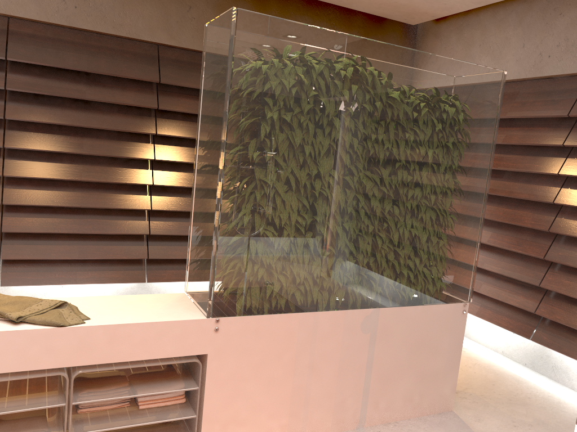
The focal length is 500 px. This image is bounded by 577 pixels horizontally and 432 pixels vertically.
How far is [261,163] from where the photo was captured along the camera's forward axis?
1.99 metres

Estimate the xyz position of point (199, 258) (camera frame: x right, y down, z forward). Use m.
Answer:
(-0.37, 0.18, 2.11)

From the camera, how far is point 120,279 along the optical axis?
3.77m

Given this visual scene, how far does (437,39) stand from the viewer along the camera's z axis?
4.42 m

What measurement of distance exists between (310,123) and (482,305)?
2.50 metres

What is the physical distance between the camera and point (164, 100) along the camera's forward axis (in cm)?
372

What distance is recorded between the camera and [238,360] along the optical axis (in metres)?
2.09

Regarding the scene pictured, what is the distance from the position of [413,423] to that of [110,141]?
107 inches

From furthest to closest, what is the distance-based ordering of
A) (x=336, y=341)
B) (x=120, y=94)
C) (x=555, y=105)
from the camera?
1. (x=120, y=94)
2. (x=555, y=105)
3. (x=336, y=341)

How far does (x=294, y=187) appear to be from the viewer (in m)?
2.07

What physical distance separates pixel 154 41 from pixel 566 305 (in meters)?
3.38

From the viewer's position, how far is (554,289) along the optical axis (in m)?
3.27

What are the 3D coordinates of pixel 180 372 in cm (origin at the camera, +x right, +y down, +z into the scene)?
(-46, 67, 215)

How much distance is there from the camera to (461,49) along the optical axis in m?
4.17

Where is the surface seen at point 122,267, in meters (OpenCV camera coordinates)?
(-1.26, 0.39, 3.80)

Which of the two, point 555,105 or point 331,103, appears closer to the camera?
point 331,103

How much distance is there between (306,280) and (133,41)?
249 cm

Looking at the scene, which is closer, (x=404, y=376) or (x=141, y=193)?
(x=404, y=376)

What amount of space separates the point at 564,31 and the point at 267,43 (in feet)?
8.07

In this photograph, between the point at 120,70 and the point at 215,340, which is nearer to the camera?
the point at 215,340

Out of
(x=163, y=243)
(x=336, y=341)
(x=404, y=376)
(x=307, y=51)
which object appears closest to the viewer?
(x=307, y=51)

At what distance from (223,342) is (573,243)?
2446mm

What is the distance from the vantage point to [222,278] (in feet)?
6.55
